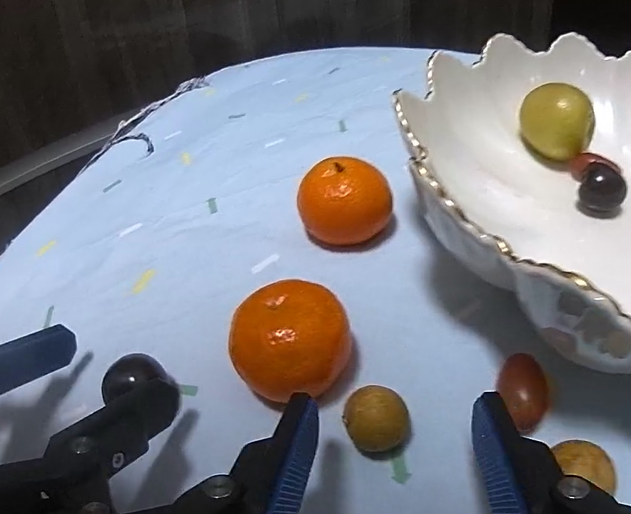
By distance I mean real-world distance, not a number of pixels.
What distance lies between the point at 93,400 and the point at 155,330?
44 millimetres

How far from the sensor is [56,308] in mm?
213

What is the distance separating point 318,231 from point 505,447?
14.2cm

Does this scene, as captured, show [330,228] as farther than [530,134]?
No

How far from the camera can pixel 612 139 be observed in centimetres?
23.9

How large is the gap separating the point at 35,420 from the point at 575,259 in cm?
26.2

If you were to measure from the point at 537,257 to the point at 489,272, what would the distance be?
0.059 metres

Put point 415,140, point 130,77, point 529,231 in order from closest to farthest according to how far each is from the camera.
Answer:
1. point 415,140
2. point 529,231
3. point 130,77

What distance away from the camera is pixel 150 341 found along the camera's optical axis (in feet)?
0.618

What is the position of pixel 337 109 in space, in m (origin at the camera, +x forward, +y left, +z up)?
(0.329, -0.014, 0.115)

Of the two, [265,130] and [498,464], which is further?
[265,130]

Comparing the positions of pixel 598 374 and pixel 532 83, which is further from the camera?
pixel 532 83

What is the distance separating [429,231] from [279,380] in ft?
0.371

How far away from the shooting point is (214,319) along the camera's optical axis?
0.192m

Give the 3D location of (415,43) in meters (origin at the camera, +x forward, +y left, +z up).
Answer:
(0.574, -0.133, 0.312)

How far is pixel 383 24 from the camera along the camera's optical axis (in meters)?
0.546

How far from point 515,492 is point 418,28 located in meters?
0.627

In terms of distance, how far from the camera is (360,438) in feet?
0.429

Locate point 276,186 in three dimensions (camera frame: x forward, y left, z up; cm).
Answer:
(26.0, 2.4, 4.2)

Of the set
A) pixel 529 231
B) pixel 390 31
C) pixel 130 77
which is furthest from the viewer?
pixel 390 31

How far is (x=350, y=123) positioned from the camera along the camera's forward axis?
307mm

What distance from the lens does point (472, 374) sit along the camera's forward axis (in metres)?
0.152

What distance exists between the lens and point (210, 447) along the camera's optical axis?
0.484ft
